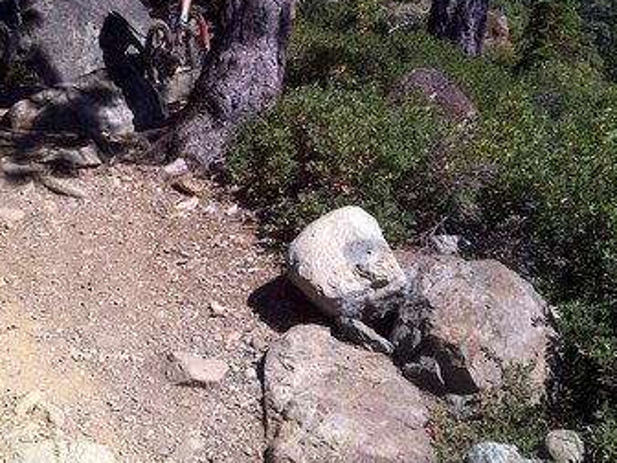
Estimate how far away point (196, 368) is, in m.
4.031
